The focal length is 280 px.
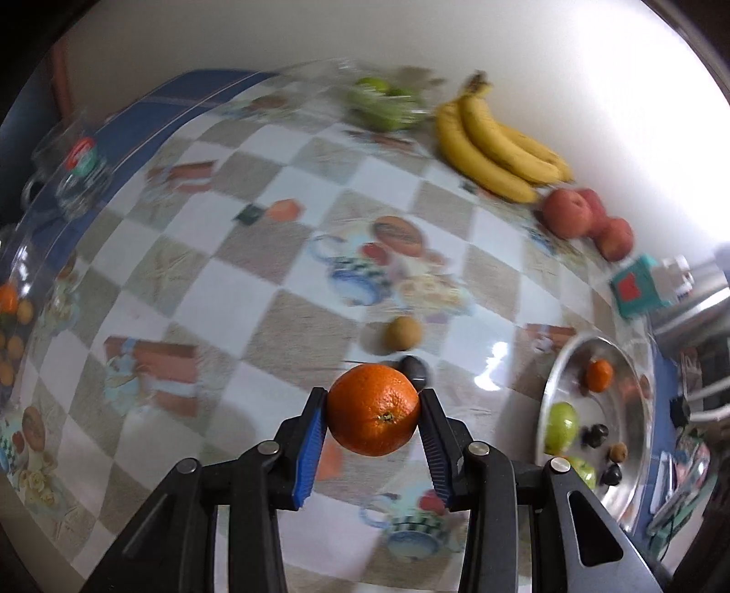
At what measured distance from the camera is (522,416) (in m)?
0.20

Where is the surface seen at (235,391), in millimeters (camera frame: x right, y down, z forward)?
(-88, 46, 166)

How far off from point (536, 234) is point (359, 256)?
232 millimetres

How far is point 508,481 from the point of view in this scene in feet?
0.20

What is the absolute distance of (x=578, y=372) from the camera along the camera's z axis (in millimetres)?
235

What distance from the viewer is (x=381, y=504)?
159 mm

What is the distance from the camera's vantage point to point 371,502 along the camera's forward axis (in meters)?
0.16

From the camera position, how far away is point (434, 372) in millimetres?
202

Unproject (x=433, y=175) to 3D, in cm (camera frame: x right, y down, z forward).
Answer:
(7.2, -16.4, 28.0)

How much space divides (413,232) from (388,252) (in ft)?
0.11

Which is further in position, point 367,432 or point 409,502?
point 409,502

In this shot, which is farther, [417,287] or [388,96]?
[388,96]

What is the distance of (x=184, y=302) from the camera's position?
0.18 meters

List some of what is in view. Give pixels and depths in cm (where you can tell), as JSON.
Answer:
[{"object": "glass mug", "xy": [75, 171]}, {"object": "dark cherry-like fruit", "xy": [415, 370], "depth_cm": 18.0}, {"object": "tray", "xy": [555, 379], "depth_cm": 18.8}, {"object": "brown fruit", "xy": [403, 333], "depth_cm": 18.6}, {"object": "teal box", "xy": [637, 290]}]

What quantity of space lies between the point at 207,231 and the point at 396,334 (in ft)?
0.58

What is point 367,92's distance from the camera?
9.60 inches

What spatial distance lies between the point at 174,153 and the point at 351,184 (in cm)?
21.6

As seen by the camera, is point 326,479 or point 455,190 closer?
point 326,479
